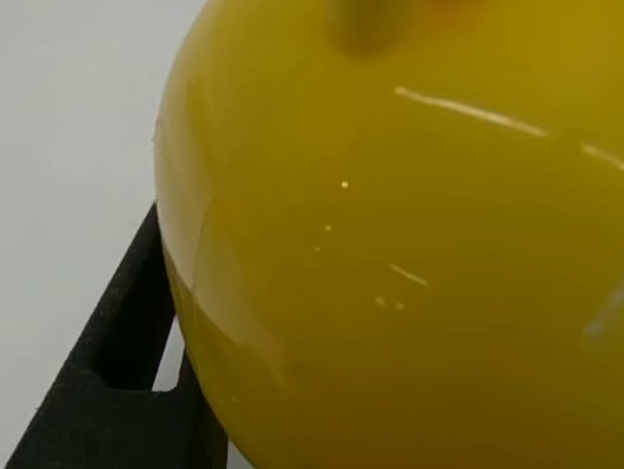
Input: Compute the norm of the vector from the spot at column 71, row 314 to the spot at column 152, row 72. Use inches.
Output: about 2.6 in
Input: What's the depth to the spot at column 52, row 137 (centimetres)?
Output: about 20.5 cm
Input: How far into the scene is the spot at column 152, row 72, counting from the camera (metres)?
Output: about 0.211 m
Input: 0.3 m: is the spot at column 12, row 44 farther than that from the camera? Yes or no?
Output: no
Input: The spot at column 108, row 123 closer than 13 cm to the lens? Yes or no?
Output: no
